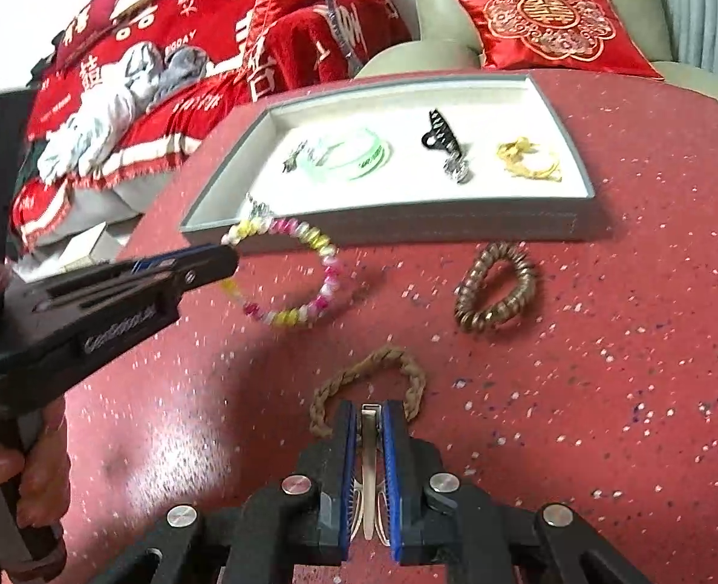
Relative to the camera, the spot at pixel (672, 189) sits at a depth of 8.4 inches.
Judging by eye, the spot at pixel (532, 467) is 5.5 inches from the camera.
Of the two, the spot at pixel (138, 479) and the spot at pixel (542, 550), the one nearest the camera is the spot at pixel (542, 550).
